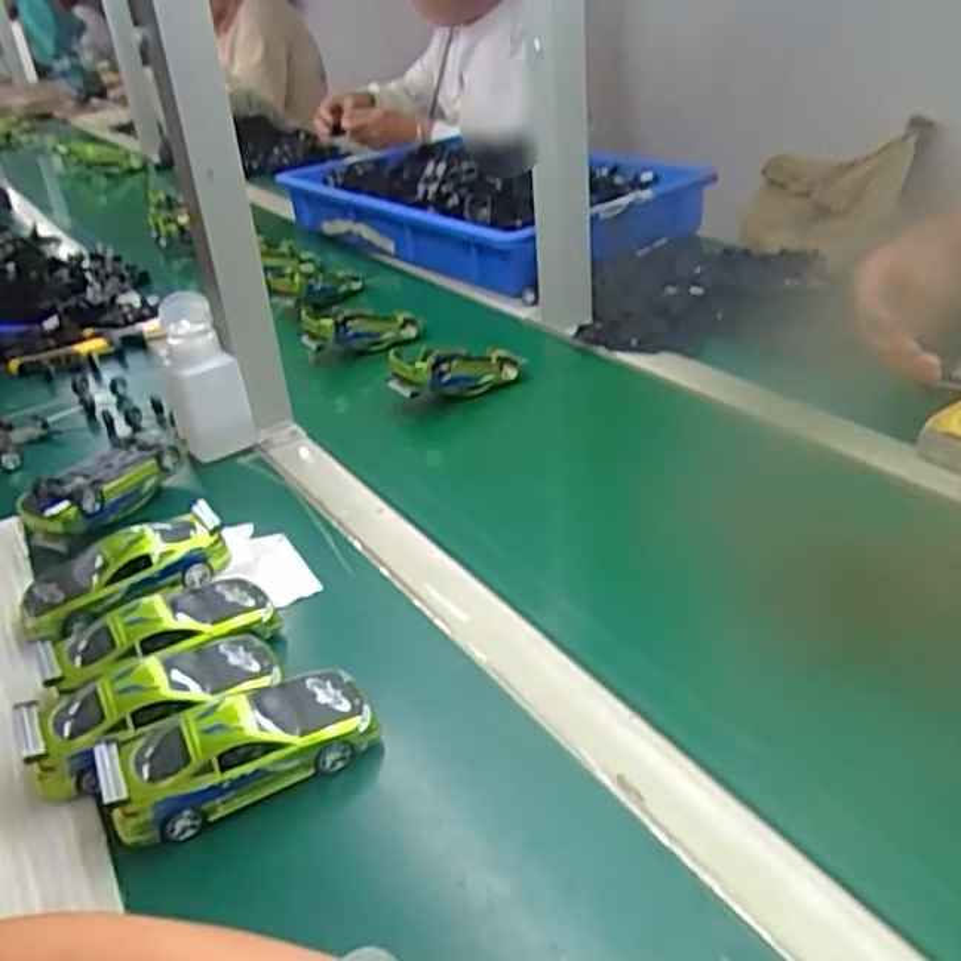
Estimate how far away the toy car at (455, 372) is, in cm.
82.6
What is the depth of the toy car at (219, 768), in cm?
45.3
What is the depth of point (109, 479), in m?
0.667
